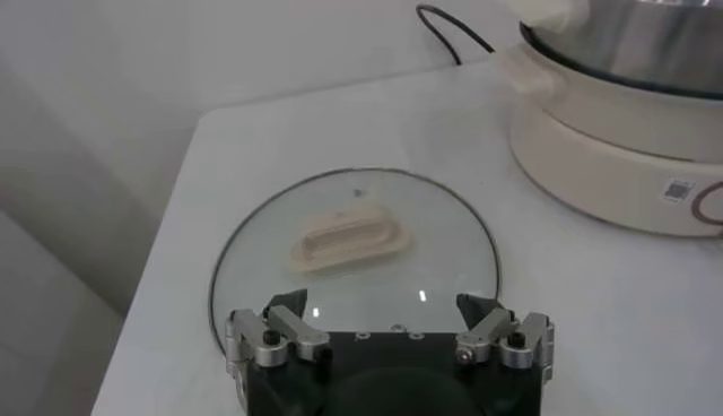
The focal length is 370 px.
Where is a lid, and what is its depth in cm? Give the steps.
Position in the image: (367, 235)
Edges: (222, 251), (495, 249)
Size in pixels = √((495 − 222)² + (251 − 249)²) = 273 px
Actual size ≈ 27.9 cm
Distance from the camera = focal length × actual size / size in pixels = 370 × 27.9 / 273 = 37.8 cm
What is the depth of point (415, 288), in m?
0.337
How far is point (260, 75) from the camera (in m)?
0.601
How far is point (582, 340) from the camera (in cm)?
29.5
